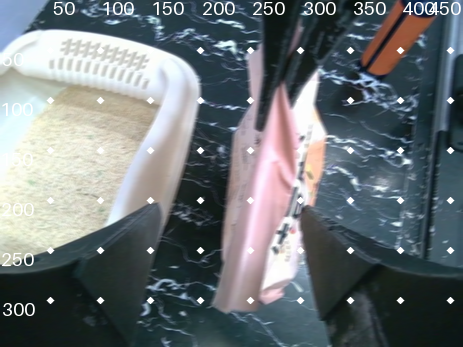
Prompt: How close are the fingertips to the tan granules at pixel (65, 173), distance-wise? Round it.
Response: My estimate: 34 centimetres.

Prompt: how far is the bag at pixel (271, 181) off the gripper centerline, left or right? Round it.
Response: My estimate is 2 centimetres right.

